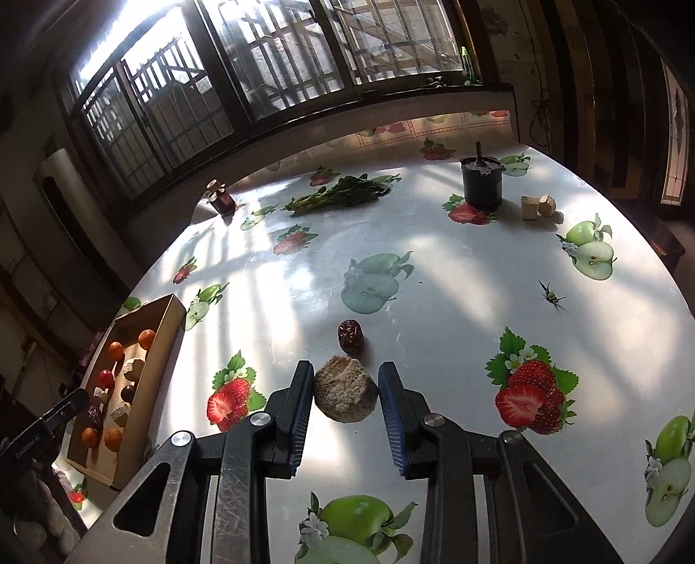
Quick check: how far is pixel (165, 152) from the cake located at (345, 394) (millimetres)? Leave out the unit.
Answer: 1952
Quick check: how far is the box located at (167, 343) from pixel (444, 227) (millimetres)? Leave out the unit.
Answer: 404
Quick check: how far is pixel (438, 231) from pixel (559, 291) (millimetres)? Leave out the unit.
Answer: 165
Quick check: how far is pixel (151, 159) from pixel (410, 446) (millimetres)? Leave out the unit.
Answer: 2200
